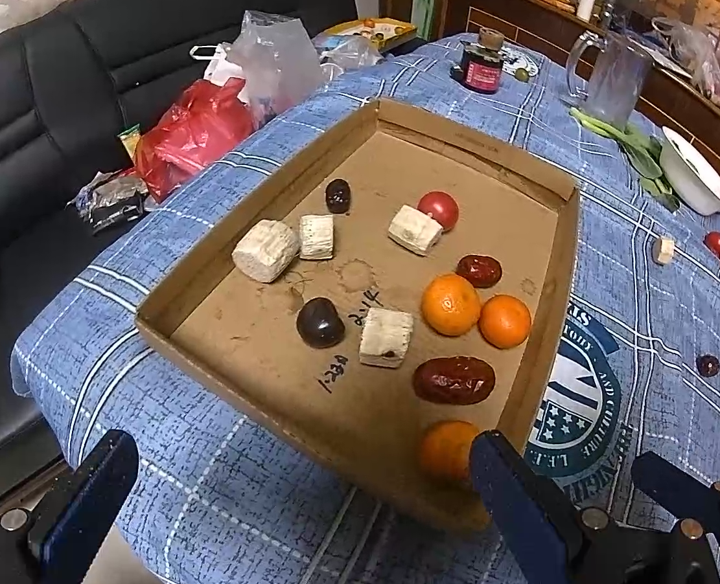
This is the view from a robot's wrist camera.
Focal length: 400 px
**Question:** Ranking the cardboard tray at (568, 243) and pixel (536, 107) by distance from the camera, which comes out farther?
**Answer:** Pixel (536, 107)

**Question:** Ranking pixel (364, 106) and pixel (61, 327) by distance from the camera, which comes out farther?
**Answer:** Pixel (364, 106)

**Question:** Ranking pixel (325, 482) and pixel (599, 316) by distance from the camera, which comes out farther?
**Answer:** Pixel (599, 316)

**Question:** Ranking pixel (390, 449) and pixel (283, 327) by distance from the camera, which comes out farther?
**Answer:** Pixel (283, 327)

**Question:** How far is pixel (364, 106) to pixel (390, 449)? Roughly is fine.
**Answer:** Approximately 11 in

